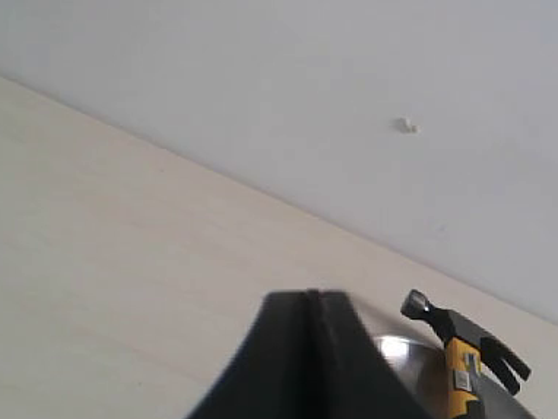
The hammer near (466, 364) has a depth from the camera of 50.7 centimetres.
The distance between the lens and point (18, 19) is 62.3 centimetres.
The depth of point (541, 314) is 73.5 centimetres.
Measured from the camera, point (437, 244) is 70.9 centimetres away.
The z-distance from the camera to point (484, 6) is 57.6 centimetres.
Relative to the camera, point (98, 416) sits at a depth of 39.2 centimetres.
